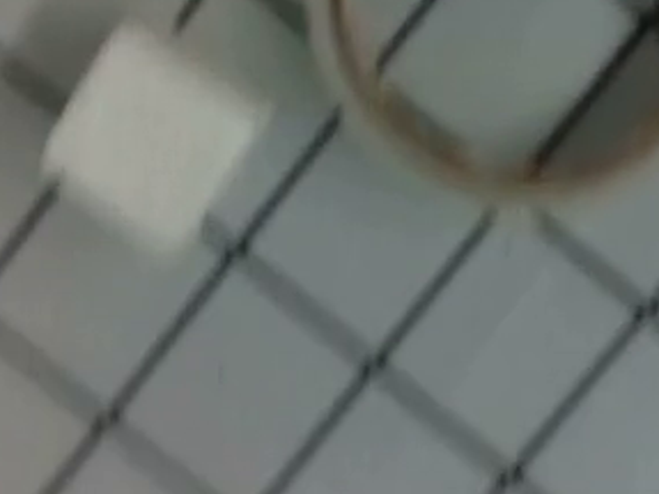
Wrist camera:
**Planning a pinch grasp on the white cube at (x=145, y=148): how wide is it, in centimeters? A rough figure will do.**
Best guess: 4 centimeters.

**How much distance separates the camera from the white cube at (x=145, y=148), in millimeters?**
Close to 286 millimeters.

